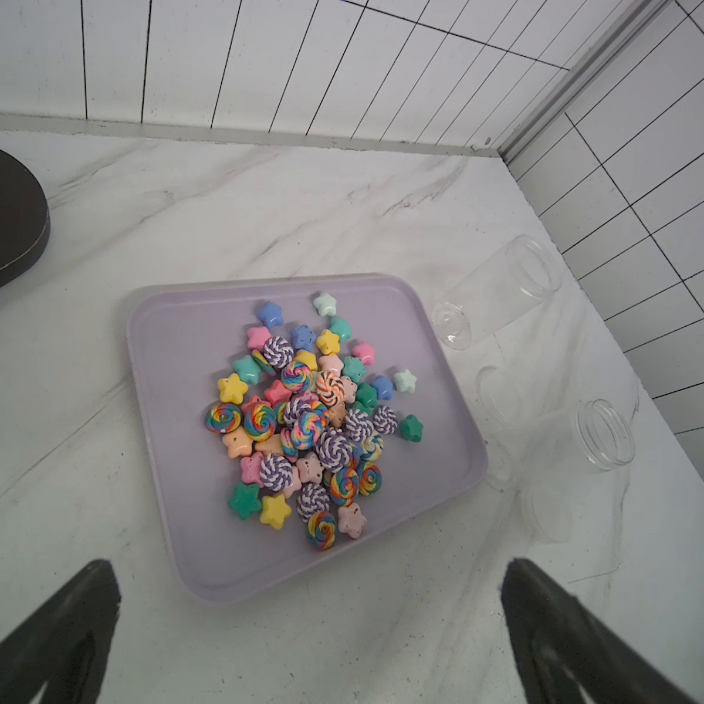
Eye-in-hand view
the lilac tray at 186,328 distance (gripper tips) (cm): 24.9
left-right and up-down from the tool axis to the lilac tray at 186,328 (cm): 9.2 left and 3.8 down
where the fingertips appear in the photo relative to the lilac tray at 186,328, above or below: below
